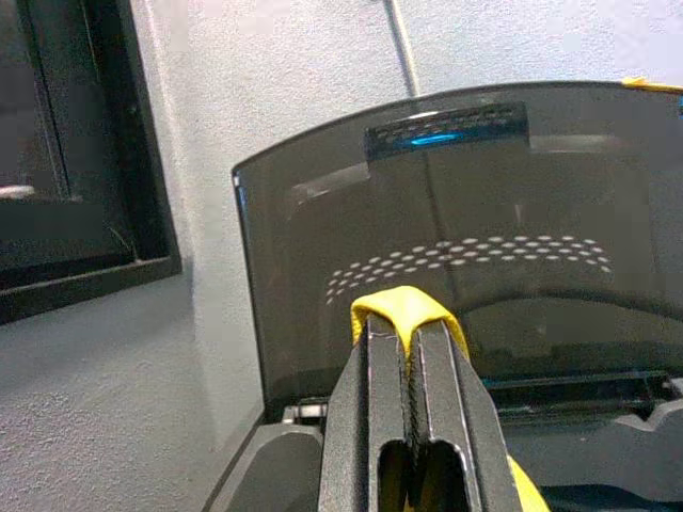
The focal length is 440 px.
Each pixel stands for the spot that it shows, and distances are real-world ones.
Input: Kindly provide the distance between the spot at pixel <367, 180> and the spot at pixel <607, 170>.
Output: 8.7 inches
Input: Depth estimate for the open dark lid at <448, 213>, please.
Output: 16.8 inches
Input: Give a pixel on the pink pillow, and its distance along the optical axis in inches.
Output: not visible
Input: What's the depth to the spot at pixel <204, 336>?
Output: 26.2 inches
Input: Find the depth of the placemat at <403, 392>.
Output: not found
